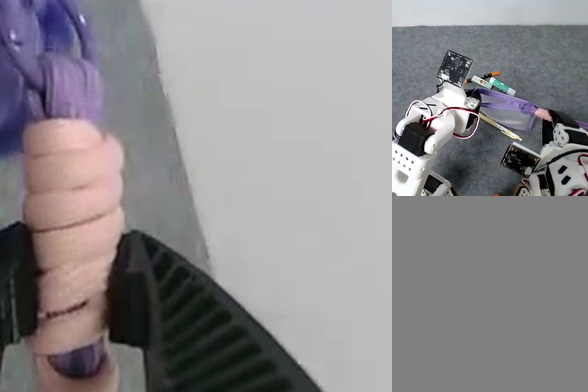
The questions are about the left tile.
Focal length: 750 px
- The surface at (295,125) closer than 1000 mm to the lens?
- yes
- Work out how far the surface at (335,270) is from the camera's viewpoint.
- 631 mm
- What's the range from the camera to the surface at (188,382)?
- 101 mm
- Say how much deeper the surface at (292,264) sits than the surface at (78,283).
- 522 mm
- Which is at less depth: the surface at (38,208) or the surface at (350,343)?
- the surface at (38,208)
